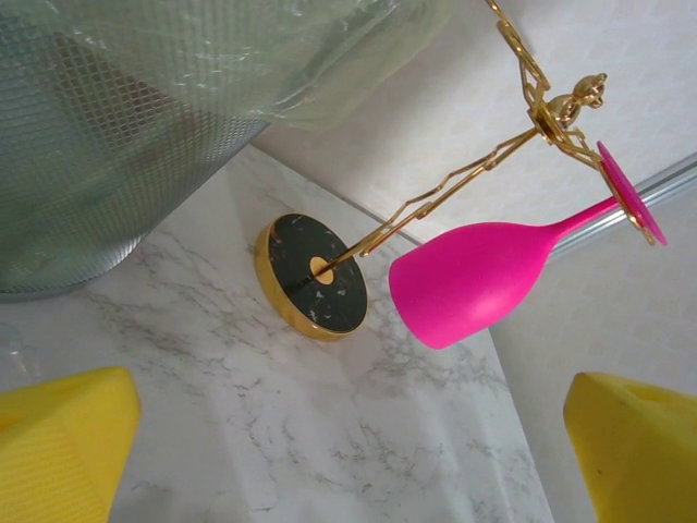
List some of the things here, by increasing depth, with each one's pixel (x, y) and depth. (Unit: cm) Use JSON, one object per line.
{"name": "clear plastic bag", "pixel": [307, 64], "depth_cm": 15.4}
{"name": "metal mesh basket", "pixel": [94, 156], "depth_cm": 17.1}
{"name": "pink wine glass", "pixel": [462, 281], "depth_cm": 29.3}

